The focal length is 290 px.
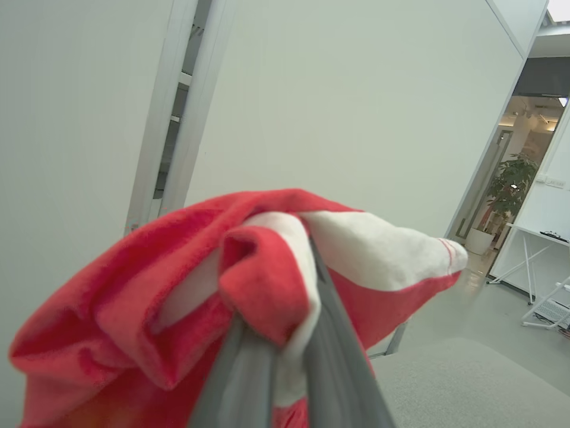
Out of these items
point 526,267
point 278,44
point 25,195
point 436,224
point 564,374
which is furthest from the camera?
point 526,267

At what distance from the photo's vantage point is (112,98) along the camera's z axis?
1.348ft

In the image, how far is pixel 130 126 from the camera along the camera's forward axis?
1.439 feet

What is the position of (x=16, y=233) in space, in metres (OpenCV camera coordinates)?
(-0.389, 0.028, 0.405)

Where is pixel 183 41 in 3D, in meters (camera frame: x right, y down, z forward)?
(-0.152, -0.258, 0.428)

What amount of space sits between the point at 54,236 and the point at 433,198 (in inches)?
38.98

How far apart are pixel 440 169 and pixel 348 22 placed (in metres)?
0.56

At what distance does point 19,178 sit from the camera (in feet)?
1.26

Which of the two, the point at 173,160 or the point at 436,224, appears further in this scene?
the point at 436,224

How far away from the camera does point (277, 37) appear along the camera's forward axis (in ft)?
1.59

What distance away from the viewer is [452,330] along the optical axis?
1860mm

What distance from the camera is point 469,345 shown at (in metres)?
0.75

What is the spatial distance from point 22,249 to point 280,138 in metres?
0.46

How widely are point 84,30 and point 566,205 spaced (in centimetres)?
374.6

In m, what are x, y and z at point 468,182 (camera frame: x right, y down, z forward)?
(0.657, -0.111, 1.044)

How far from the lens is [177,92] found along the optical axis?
45.4cm

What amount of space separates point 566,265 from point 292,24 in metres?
3.51

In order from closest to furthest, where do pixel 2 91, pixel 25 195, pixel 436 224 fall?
1. pixel 2 91
2. pixel 25 195
3. pixel 436 224

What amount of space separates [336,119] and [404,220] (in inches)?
17.56

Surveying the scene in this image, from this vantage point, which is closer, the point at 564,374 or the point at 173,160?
the point at 173,160

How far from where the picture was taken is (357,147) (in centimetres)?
68.7

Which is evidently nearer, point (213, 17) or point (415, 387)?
point (213, 17)

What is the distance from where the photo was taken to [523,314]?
2475mm
